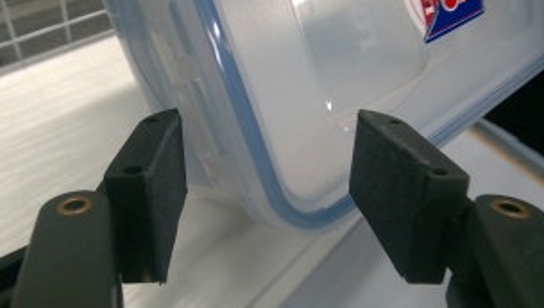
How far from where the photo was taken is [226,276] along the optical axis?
1.072 ft

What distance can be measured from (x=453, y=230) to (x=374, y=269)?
12.99 inches

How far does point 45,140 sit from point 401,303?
1.237ft

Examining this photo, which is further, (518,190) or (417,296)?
(518,190)

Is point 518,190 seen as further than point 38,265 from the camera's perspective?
Yes

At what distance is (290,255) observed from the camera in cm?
35.4

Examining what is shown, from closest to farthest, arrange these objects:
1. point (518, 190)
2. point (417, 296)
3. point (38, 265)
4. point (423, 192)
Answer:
1. point (38, 265)
2. point (423, 192)
3. point (417, 296)
4. point (518, 190)

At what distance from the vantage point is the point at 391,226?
87 mm

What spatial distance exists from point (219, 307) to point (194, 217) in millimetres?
82

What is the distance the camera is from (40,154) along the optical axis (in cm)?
35.9

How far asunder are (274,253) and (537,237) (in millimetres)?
299

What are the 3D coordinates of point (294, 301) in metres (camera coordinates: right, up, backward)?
(0.019, -0.130, -0.344)

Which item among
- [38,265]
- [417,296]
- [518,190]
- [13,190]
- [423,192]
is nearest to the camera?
[38,265]

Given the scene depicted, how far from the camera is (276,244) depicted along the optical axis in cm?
35.7

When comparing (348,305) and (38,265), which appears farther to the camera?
(348,305)

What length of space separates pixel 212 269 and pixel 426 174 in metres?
0.280

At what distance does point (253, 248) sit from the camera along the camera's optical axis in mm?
349

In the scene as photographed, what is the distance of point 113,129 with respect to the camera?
39.8 cm

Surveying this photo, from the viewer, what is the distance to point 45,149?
0.363 metres

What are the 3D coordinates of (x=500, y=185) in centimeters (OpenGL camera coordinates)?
(28.0, -3.9, -49.9)

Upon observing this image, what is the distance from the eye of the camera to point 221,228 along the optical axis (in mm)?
352

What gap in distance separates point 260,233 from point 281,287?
52 mm

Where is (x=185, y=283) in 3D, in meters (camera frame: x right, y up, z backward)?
(-0.072, -0.106, -0.315)
